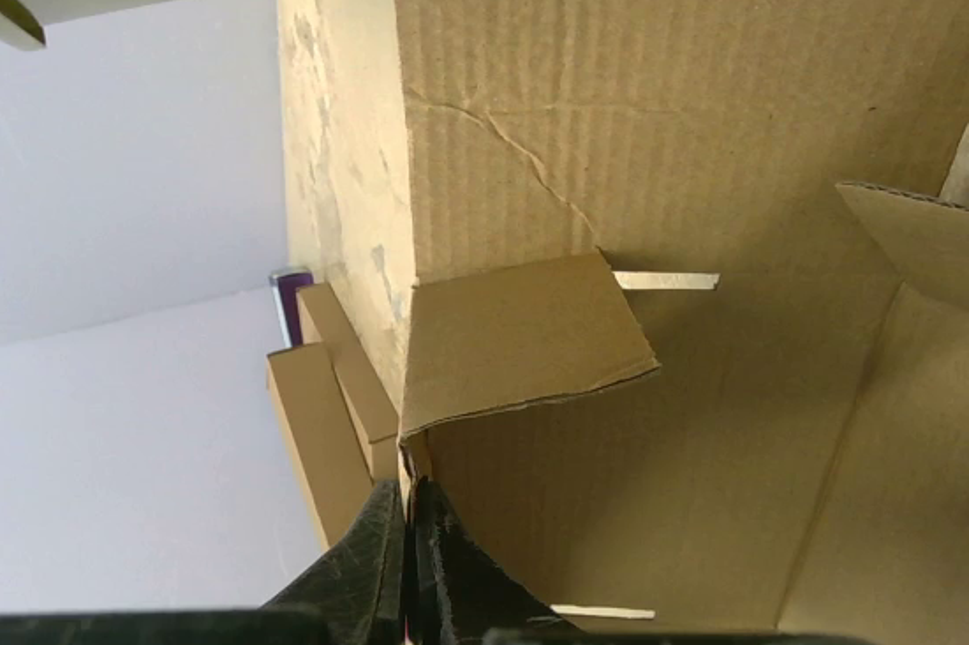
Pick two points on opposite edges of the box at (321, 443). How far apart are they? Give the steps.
Real size: about 5.5 cm
Edge pixels: (290, 454), (353, 433)
Size in the image = sqrt((353 - 290)^2 + (454 - 433)^2) = 66 px
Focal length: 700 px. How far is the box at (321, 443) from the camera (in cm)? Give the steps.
Depth = focal length * real size / size in the image = 700 * 5.5 / 66 = 58.3 cm
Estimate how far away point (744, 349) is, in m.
0.157
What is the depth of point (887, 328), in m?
0.149
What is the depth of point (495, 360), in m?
0.130
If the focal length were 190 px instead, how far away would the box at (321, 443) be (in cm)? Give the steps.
Depth = focal length * real size / size in the image = 190 * 5.5 / 66 = 15.8 cm
